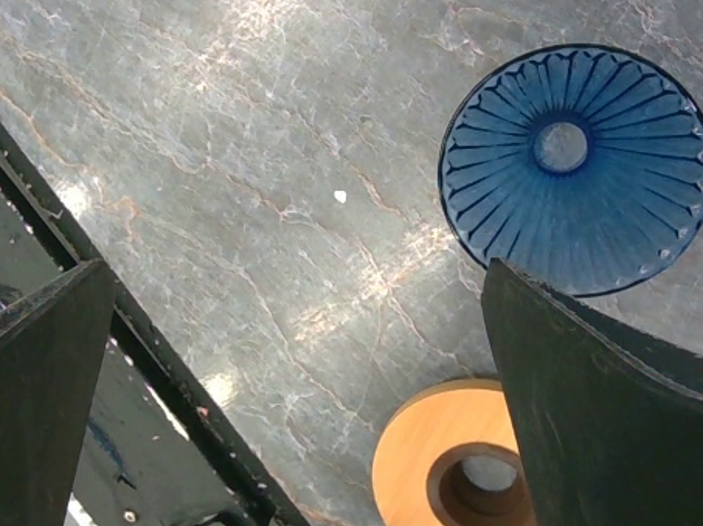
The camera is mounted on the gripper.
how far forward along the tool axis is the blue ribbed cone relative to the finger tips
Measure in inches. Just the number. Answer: 5.3
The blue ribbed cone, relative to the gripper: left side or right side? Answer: right
